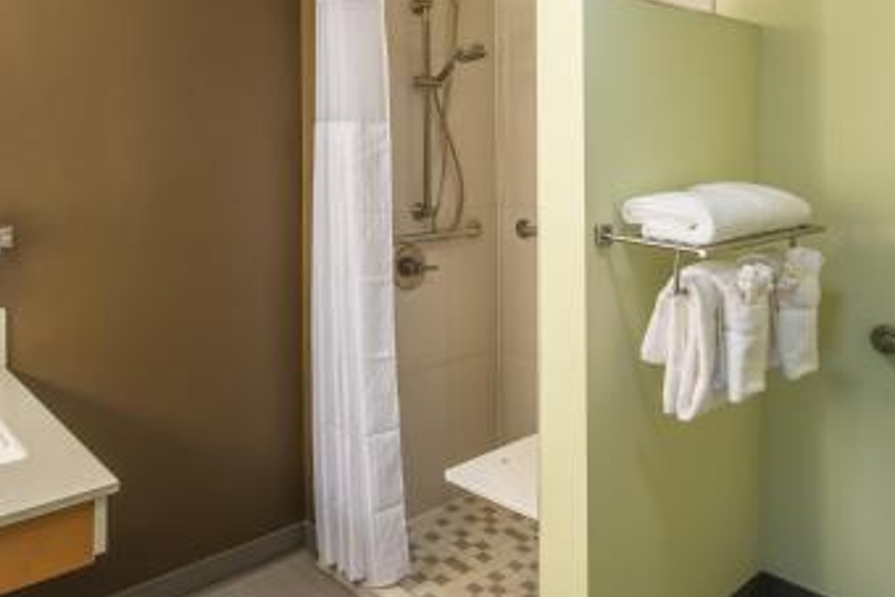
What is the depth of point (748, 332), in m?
1.638
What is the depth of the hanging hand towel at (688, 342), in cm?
163.5
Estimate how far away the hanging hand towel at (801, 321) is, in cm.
177.0
